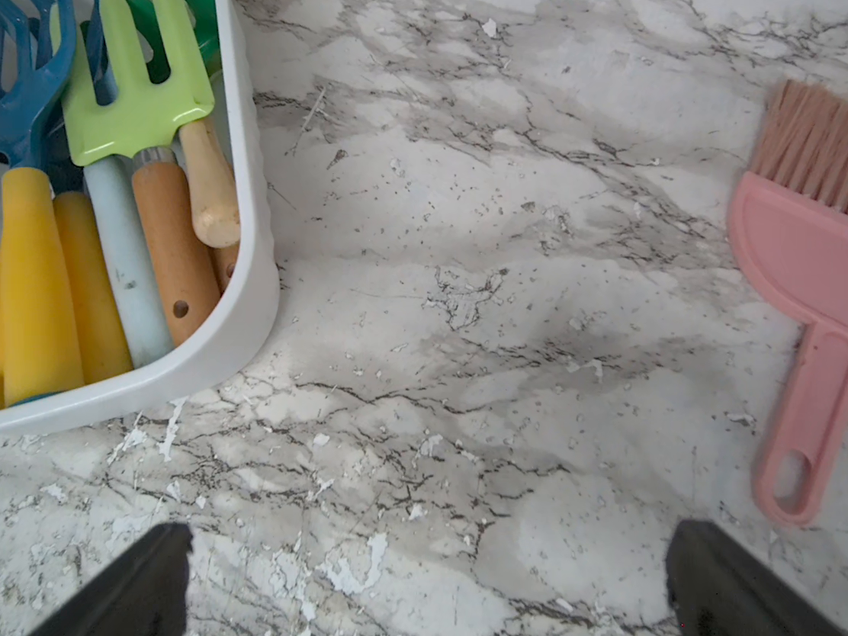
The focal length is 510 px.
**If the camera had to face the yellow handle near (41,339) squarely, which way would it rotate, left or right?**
left

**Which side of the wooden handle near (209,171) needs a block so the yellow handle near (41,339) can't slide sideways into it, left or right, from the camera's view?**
left

